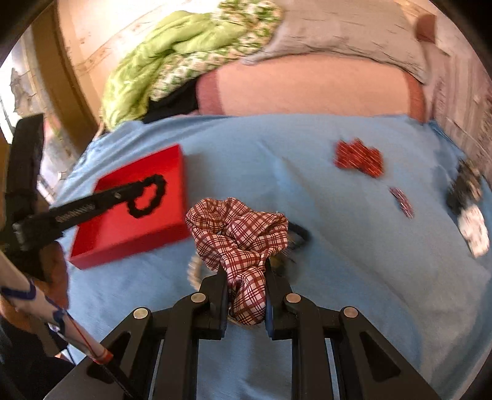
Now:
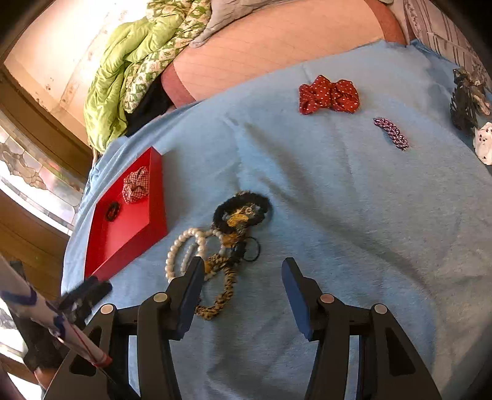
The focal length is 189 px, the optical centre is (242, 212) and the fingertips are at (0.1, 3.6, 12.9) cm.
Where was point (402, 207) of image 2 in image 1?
[401, 256]
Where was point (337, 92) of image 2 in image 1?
[369, 158]
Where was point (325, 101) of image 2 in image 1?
[359, 162]
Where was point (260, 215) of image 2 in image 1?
[297, 241]
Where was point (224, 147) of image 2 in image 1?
[259, 171]
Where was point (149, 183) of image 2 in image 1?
[175, 180]
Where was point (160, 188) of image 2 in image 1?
[183, 189]
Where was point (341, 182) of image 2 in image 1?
[360, 229]
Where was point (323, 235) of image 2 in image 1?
[344, 267]
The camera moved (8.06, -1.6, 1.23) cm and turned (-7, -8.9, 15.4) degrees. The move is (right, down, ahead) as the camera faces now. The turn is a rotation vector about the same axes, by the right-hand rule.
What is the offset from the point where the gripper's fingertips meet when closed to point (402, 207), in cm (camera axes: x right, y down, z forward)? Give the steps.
Match in image 1: (401, 256)
Lens distortion: too large to triangulate
Depth by eye ≈ 12.3 cm
Right of the camera ≈ 14.1 cm
Down from the camera ≈ -0.5 cm
Offset = (right, down, depth) - fingertips = (14.1, -0.5, 12.3) - (0.1, 3.6, 12.9) = (14.0, -4.1, -0.6) cm
Would closing now pinch that exact spot? no
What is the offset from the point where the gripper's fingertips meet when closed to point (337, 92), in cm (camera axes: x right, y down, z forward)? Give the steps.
Match in image 1: (369, 158)
Lens distortion: too large to triangulate
Depth by eye ≈ 18.9 cm
Right of the camera ≈ 12.5 cm
Down from the camera ≈ -15.8 cm
Offset = (right, down, depth) - fingertips = (12.5, -15.8, 18.9) - (0.1, 3.6, 12.9) = (12.4, -19.4, 6.0) cm
Would closing now pinch that exact spot? no
